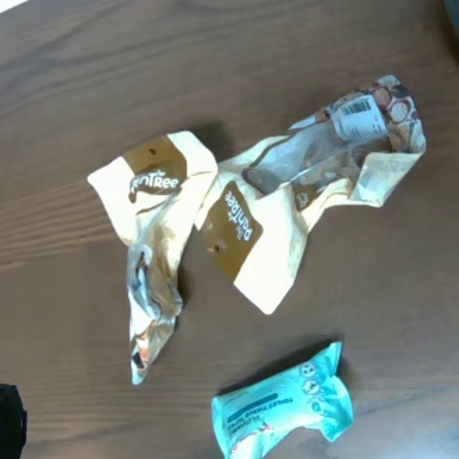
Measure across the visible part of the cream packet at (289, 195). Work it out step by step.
Actual span ≈ 22.2 cm
Endpoints: (219, 264), (403, 85)
Span in pixels = √((403 - 219)² + (264 - 85)²) = 257 px
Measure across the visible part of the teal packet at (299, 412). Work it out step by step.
Actual span ≈ 10.8 cm
Endpoints: (221, 449), (346, 390)
Span in pixels = √((346 - 221)² + (449 - 390)²) = 138 px
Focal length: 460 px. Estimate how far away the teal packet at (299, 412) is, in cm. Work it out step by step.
Distance from the camera = focal length × actual span / span in pixels = 460 × 10.8 / 138 = 36.0 cm
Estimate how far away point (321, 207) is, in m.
0.396
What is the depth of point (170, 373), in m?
0.426
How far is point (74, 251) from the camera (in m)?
0.489
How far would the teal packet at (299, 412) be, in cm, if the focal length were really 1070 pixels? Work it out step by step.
Distance from the camera = focal length × actual span / span in pixels = 1070 × 10.8 / 138 = 83.7 cm
